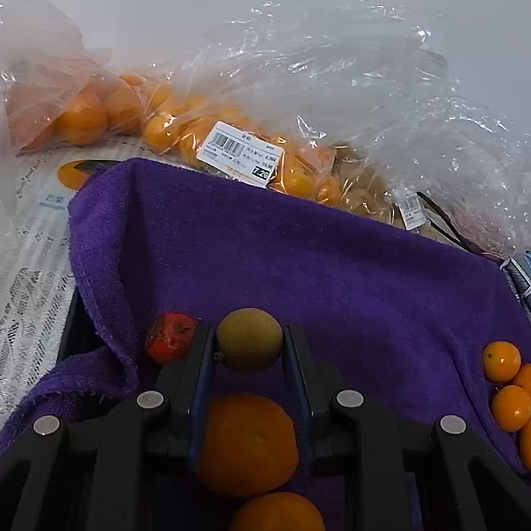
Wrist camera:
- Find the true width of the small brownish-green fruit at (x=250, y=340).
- Measured across, the small brownish-green fruit at (x=250, y=340) comes to 2.2 centimeters.
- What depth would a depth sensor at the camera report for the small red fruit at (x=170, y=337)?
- From the viewpoint of this photo, the small red fruit at (x=170, y=337) is 12.7 centimeters away.
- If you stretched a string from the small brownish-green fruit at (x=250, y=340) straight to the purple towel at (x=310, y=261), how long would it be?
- The distance of the small brownish-green fruit at (x=250, y=340) from the purple towel is about 11.5 centimeters.
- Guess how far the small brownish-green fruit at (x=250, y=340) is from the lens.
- The camera sees the small brownish-green fruit at (x=250, y=340) at a depth of 10.8 centimeters.
